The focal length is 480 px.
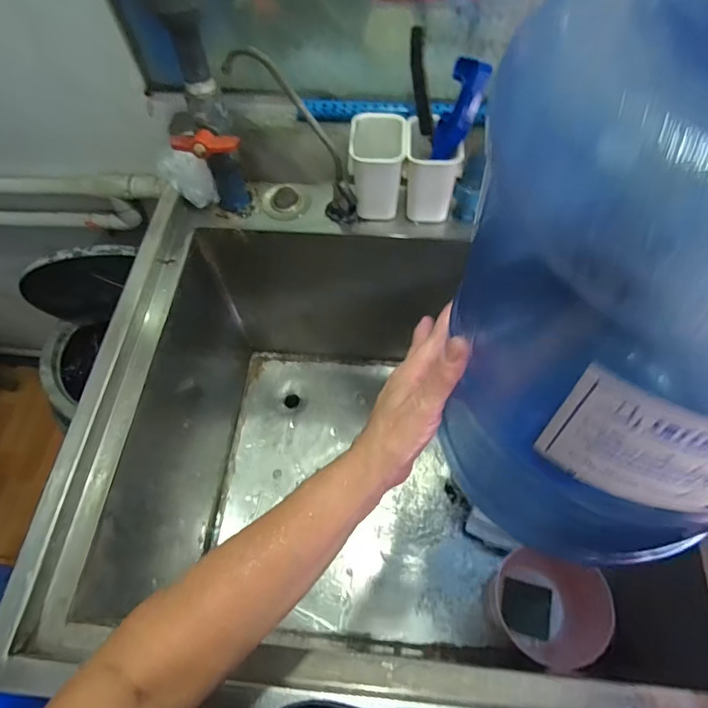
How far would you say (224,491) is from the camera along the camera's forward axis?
2.928 ft

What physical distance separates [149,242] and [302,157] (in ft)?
0.842

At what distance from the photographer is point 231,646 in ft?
1.010

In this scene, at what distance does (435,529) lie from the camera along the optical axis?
853mm

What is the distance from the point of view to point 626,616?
23.41 inches

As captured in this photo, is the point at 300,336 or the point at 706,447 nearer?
the point at 706,447

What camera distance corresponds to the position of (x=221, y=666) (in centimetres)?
30.6

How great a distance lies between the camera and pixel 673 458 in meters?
0.227

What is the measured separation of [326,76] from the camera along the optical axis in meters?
0.680

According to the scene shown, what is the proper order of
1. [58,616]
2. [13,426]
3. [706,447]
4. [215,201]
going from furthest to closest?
[13,426] → [215,201] → [58,616] → [706,447]

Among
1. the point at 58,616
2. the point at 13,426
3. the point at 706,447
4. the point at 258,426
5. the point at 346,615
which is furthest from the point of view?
the point at 13,426

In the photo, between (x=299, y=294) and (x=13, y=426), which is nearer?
(x=299, y=294)

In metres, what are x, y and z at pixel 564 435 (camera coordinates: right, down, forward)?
(0.117, 0.045, 0.266)

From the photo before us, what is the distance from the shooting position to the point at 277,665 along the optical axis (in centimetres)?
52.9

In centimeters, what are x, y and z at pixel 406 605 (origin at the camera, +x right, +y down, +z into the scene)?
(8.7, 41.8, 80.0)

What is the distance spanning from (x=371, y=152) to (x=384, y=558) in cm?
65.1

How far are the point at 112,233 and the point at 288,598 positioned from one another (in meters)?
0.928

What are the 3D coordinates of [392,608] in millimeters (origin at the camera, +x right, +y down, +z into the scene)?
(64, 421, 797)

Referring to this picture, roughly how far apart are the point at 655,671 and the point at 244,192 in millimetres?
792

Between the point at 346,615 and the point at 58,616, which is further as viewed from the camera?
the point at 346,615

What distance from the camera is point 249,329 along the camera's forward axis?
0.985 m

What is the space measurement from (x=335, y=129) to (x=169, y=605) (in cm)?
62.5

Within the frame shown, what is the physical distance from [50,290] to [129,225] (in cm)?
22.7
